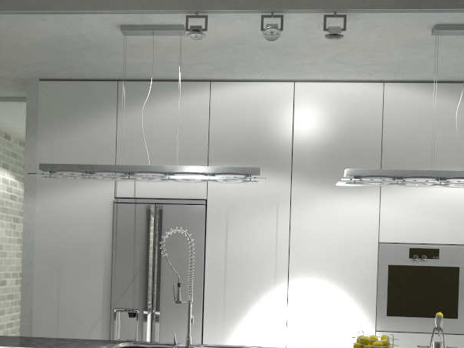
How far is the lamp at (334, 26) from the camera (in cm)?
399.6
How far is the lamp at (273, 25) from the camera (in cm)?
401.0
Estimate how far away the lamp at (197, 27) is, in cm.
405.9
